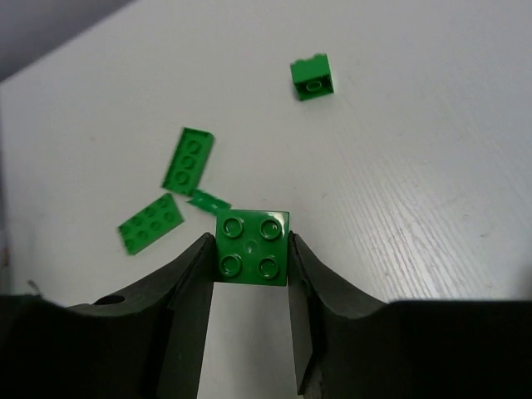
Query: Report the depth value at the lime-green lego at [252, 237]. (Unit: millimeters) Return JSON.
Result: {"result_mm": 137}
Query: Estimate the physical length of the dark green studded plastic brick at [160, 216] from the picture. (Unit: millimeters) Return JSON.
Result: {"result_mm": 63}
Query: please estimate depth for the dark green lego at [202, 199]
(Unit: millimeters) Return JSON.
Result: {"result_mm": 290}
